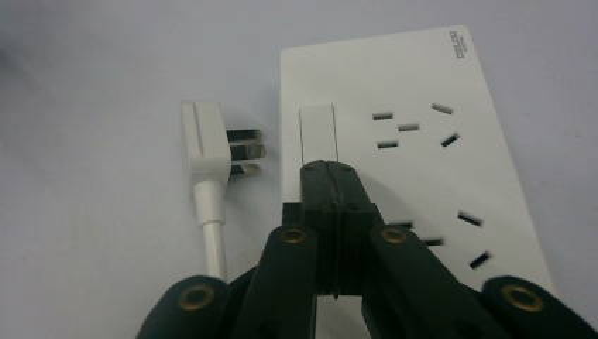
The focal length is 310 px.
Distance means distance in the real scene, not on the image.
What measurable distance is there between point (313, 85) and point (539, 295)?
0.104 meters

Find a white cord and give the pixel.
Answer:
[213, 245]

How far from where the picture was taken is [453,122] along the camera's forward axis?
0.384ft

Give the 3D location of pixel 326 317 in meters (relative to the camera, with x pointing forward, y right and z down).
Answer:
(0.088, 0.008, 0.042)

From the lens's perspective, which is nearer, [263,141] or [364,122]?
[364,122]

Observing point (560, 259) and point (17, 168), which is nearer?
point (560, 259)

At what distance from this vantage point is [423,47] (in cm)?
13.1

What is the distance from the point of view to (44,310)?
139mm

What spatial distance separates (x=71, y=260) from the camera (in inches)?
5.76

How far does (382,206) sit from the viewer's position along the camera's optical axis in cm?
11.0

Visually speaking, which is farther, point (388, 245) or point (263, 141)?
point (263, 141)

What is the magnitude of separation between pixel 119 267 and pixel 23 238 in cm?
5.9

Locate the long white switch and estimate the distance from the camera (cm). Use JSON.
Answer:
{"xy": [318, 130], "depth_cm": 12.3}

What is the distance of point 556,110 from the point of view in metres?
0.138

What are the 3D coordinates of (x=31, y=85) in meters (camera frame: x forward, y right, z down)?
(0.194, -0.170, -0.053)

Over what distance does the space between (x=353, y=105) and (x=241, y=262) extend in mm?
82

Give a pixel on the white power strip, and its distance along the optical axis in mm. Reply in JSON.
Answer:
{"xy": [394, 141], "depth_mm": 118}

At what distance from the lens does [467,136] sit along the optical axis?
114 millimetres

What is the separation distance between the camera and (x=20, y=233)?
0.511ft

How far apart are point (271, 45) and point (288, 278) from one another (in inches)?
5.89
